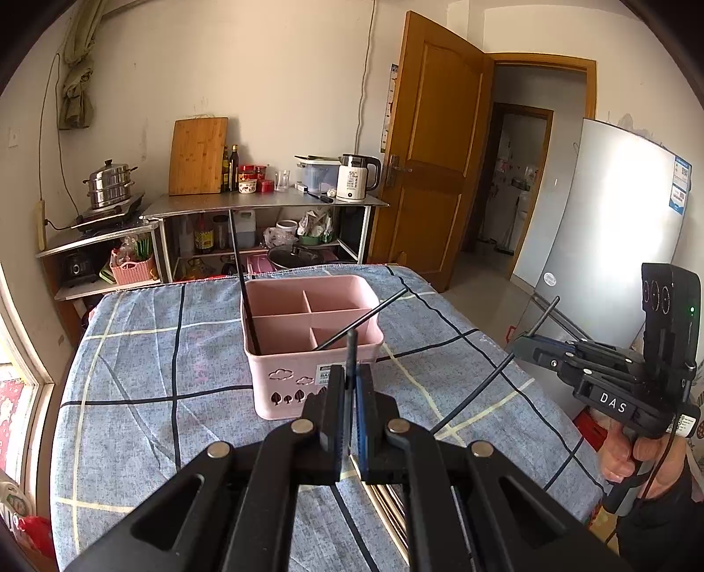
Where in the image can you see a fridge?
[616,220]

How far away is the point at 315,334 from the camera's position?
1.005 ft

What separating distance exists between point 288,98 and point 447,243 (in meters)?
1.45

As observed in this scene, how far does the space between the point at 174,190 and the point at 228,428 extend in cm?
141.2

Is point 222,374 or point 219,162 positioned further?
point 219,162

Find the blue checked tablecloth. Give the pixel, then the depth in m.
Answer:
(145, 352), 0.337 m

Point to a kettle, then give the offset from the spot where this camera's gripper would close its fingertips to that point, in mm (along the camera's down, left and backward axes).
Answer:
(357, 176), offset (-636, -43, -1066)

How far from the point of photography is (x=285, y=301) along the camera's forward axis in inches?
12.74

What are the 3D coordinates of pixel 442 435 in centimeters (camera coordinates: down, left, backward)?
(17.0, -12.1, -30.2)

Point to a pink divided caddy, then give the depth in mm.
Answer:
(291, 379), 276 mm

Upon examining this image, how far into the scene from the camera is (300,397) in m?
0.30

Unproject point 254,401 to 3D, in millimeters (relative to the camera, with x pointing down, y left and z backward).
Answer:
(127, 119, -317)

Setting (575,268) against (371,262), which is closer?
(575,268)

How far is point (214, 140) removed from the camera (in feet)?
3.68

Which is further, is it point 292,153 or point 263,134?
point 292,153

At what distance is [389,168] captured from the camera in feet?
4.41

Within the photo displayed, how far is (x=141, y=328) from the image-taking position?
37.9cm

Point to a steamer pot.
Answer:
(108,183)

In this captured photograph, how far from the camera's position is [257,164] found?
1349mm

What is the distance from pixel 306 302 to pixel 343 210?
146.1cm

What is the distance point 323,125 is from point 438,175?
776mm

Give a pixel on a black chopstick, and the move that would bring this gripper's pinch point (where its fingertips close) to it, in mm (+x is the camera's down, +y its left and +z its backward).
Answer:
[351, 350], offset (-11, -2, -5)

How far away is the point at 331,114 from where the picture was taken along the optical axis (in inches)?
53.26
